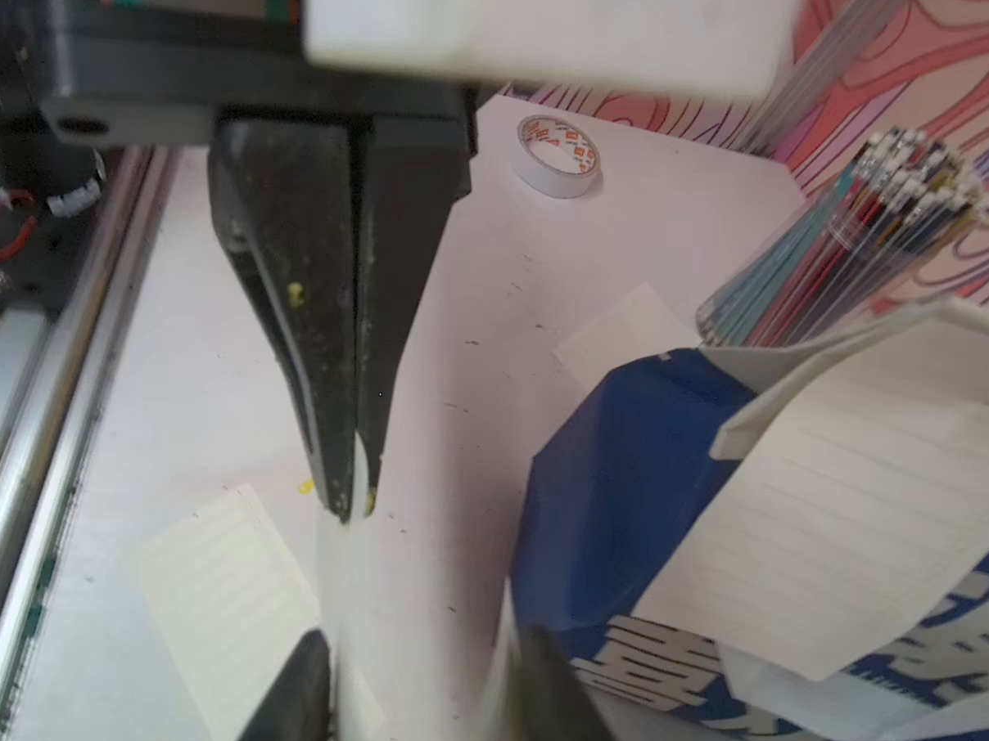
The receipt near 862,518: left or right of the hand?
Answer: Right.
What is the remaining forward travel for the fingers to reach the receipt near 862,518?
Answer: Approximately 66 mm.
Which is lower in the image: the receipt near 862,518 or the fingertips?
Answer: The fingertips.
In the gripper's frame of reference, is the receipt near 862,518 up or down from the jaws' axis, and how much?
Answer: 31 mm down.
